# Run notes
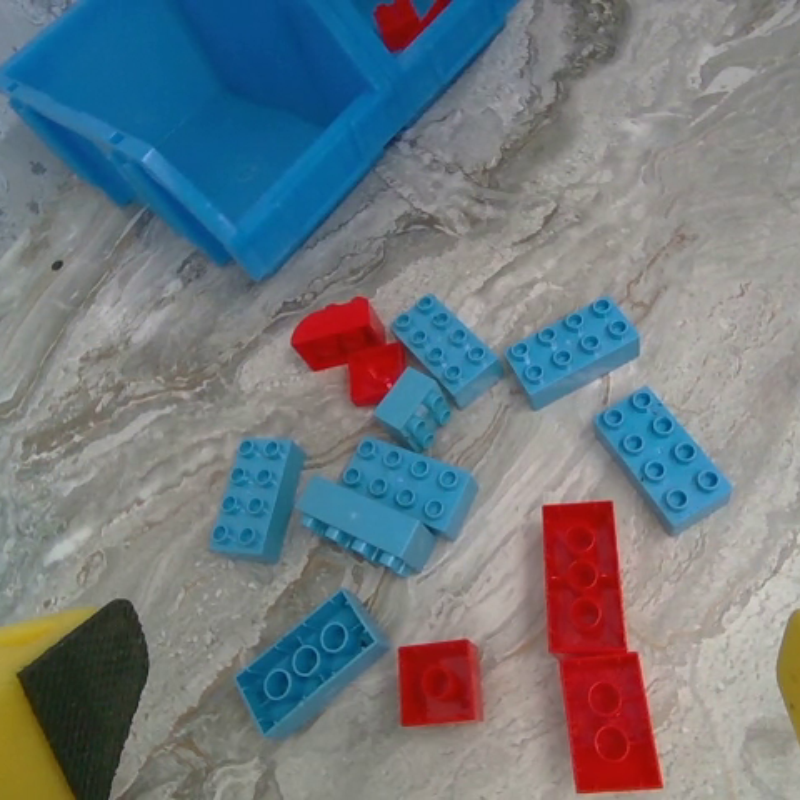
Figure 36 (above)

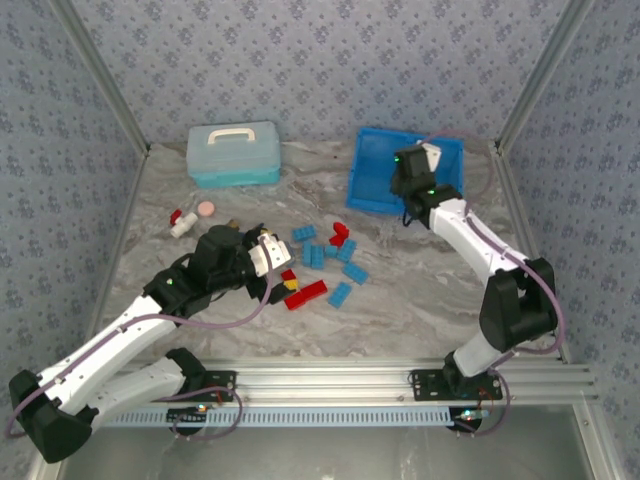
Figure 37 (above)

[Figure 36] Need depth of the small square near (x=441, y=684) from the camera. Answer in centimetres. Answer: 27.5
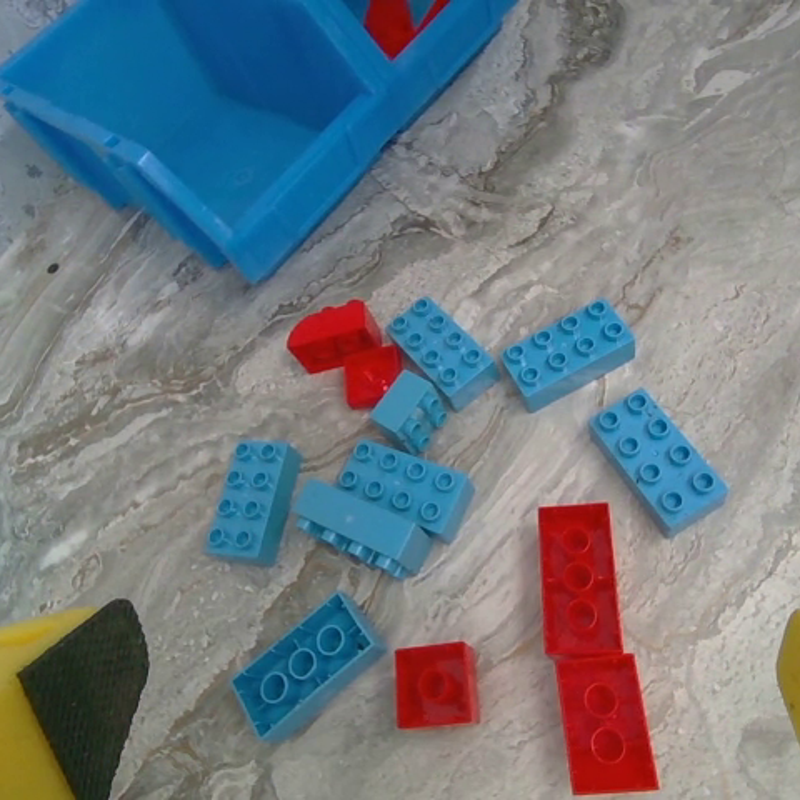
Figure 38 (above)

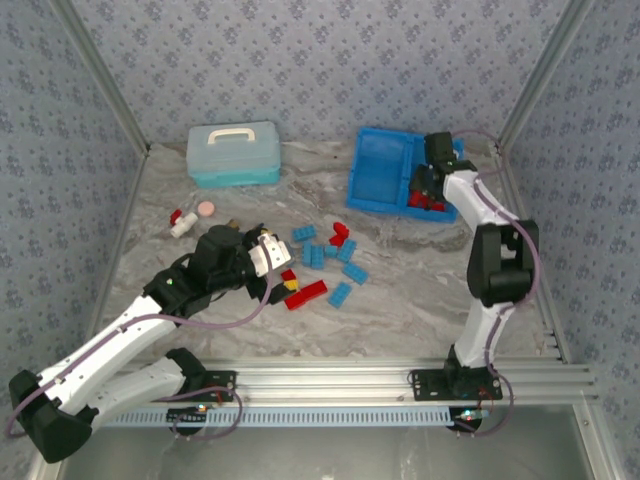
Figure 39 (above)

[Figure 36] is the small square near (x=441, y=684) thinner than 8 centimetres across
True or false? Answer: True.
